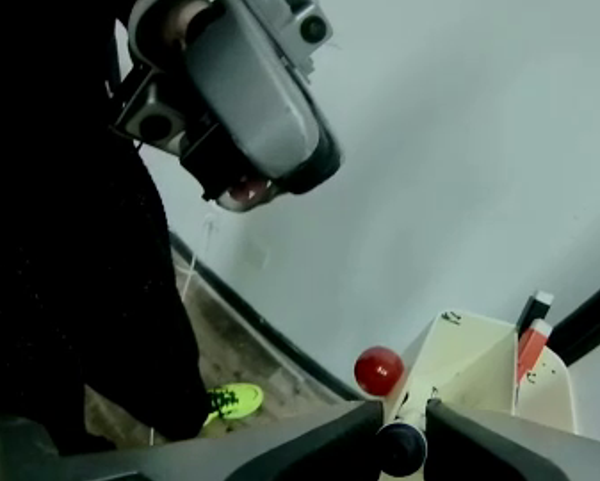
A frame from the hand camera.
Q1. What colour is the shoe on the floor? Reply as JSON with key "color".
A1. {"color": "neon yellow-green"}

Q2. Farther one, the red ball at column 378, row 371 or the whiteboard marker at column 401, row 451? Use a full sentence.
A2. Between the whiteboard marker at column 401, row 451 and the red ball at column 378, row 371, the one that lies farther from the camera is the red ball.

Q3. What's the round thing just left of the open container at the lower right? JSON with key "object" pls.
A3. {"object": "ball"}

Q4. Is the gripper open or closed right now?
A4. The gripper looks nearly closed, with its jaws close together around a dark, rounded object.

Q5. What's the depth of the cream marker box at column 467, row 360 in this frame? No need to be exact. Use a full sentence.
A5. From the lens, the cream marker box at column 467, row 360 is about 16cm away.

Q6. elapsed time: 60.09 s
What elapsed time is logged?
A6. 60.09 s

